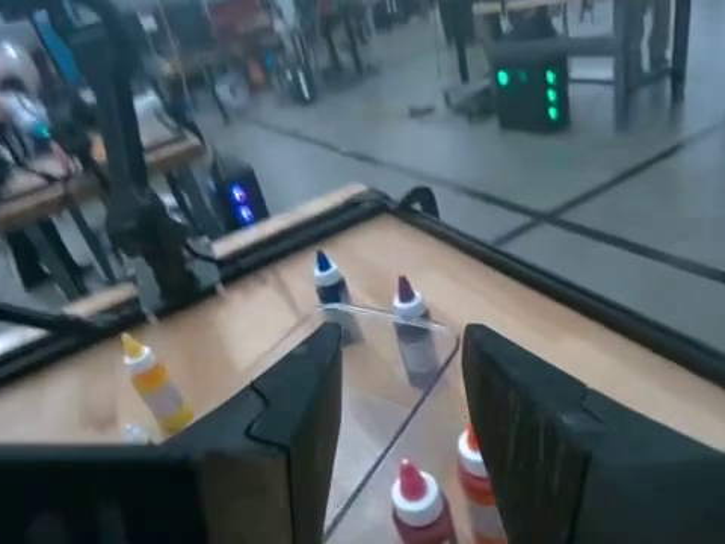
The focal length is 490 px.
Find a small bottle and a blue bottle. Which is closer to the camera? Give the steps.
Small bottle: pixel (420, 505), depth ~ 27.0 cm
Blue bottle: pixel (330, 281), depth ~ 53.4 cm
Comparison: 27.0 < 53.4
Closer: small bottle
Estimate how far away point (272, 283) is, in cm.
74.0
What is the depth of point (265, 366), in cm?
57.0
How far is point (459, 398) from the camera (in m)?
0.451
